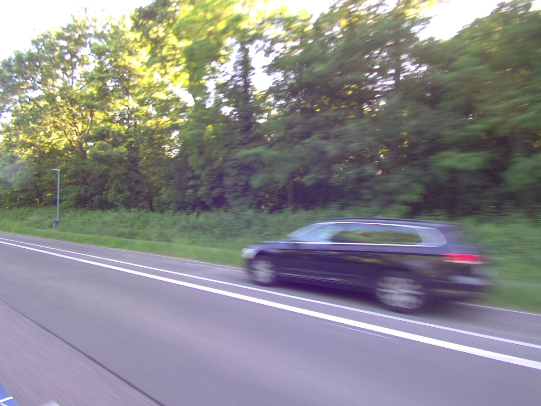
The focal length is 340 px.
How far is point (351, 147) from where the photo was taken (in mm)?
14355

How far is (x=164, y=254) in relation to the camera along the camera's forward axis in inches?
488

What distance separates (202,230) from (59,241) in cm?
776

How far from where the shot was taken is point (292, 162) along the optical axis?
17419 mm

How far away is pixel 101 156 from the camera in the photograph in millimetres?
28858

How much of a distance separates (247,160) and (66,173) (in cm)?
2728

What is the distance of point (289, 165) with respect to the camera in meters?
16.9

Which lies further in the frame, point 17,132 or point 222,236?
point 17,132

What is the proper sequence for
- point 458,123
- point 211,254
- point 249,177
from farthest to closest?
point 249,177, point 458,123, point 211,254

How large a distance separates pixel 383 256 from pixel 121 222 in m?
22.6

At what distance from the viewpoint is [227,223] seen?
57.4 ft

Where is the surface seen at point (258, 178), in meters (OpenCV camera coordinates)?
(-0.65, -1.27, 17.61)

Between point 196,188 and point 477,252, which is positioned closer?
point 477,252

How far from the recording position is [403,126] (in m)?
14.3

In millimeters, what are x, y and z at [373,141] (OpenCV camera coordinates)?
(4053, -2396, 13771)

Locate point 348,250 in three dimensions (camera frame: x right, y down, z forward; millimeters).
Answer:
(1318, 793, 5872)

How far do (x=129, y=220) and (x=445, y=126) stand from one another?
66.7ft

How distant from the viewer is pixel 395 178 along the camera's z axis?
47.0ft

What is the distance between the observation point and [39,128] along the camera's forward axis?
3302 centimetres

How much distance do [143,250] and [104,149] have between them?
777 inches

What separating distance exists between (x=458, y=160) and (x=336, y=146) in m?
4.54

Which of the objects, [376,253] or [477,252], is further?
[376,253]

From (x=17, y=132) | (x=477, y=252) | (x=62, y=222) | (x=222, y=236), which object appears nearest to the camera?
(x=477, y=252)
